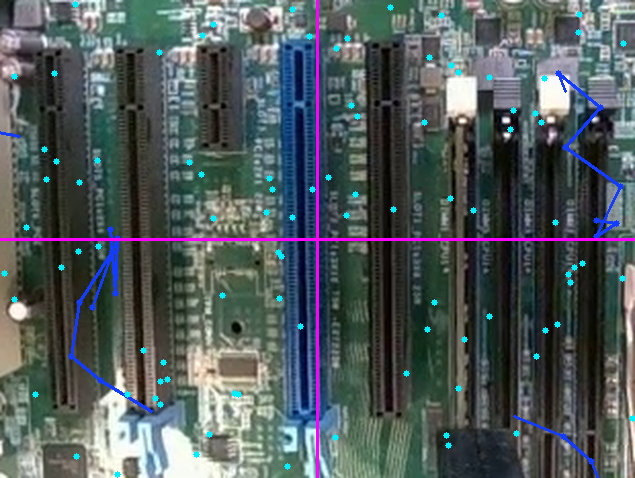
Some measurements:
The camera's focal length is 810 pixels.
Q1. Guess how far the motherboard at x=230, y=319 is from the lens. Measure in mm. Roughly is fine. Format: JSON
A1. {"answer_mm": 207}

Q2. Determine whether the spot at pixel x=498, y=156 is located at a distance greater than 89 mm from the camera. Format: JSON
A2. {"answer": true}

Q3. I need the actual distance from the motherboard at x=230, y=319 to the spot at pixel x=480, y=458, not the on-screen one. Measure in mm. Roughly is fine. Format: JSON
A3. {"answer_mm": 86}

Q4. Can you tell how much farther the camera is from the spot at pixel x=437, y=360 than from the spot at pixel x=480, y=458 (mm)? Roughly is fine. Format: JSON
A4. {"answer_mm": 58}

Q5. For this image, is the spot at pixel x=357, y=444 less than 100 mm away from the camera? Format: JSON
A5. {"answer": false}

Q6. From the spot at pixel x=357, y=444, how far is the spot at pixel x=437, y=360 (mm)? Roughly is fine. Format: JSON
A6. {"answer_mm": 30}

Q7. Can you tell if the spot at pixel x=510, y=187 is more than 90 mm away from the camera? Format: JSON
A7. {"answer": true}

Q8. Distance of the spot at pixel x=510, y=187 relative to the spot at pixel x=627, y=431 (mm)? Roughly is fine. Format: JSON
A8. {"answer_mm": 66}

